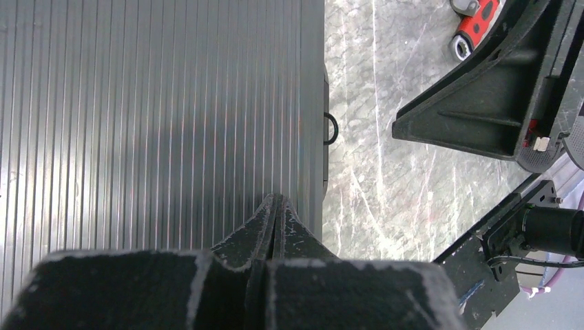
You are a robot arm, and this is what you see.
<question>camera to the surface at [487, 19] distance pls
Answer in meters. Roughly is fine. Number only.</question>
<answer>0.39</answer>
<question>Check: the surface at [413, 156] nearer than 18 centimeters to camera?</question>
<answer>No</answer>
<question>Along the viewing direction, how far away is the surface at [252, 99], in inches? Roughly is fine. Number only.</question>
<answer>6</answer>
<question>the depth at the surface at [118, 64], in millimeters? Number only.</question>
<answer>121</answer>
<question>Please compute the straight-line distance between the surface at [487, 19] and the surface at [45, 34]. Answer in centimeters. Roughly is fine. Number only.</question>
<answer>48</answer>
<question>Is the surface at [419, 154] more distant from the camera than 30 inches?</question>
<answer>No</answer>
